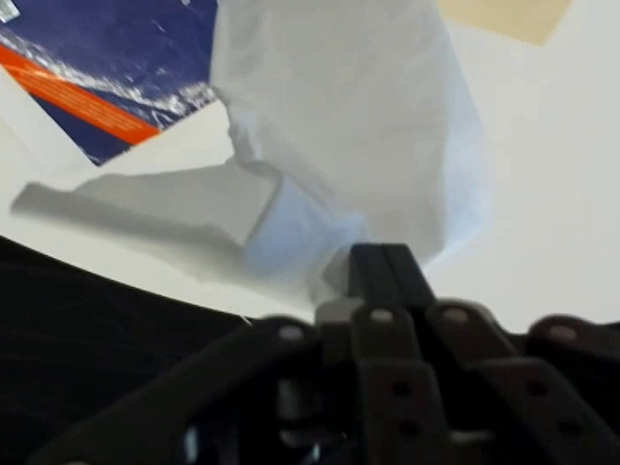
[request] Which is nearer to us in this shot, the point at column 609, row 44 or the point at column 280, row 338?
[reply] point at column 280, row 338
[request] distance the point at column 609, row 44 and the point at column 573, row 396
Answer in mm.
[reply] 591
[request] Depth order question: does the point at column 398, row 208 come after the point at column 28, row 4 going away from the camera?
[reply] No.
